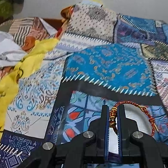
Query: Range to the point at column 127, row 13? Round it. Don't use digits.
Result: One hundred twenty-nine centimetres.
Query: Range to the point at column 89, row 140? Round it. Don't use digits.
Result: Eight centimetres.
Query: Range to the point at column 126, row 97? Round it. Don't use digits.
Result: Twenty-six centimetres.
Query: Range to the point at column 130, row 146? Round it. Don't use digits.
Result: Seven centimetres.
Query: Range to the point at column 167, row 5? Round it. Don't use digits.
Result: One hundred eleven centimetres.
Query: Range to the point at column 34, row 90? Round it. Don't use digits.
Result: Twenty-six centimetres.
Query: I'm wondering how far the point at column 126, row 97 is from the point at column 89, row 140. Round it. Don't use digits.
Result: Twenty centimetres.
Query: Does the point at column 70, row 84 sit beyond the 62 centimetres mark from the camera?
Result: No.
